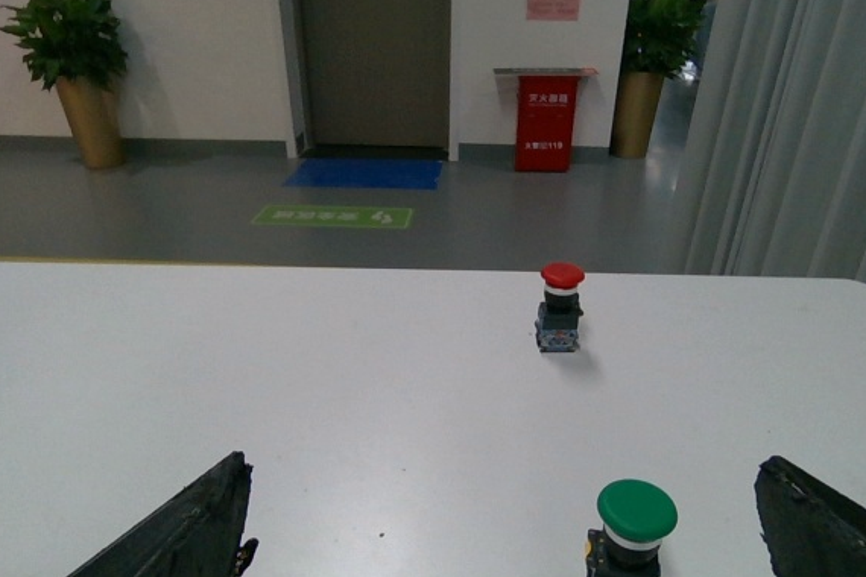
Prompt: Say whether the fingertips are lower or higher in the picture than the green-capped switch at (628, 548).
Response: Higher.

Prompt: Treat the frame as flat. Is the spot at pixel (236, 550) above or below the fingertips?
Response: Below.

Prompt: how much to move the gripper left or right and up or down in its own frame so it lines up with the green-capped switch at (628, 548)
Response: 0.078 m to the right, 0.158 m down.

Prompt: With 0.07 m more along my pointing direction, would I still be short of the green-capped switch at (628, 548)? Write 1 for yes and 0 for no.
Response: 1

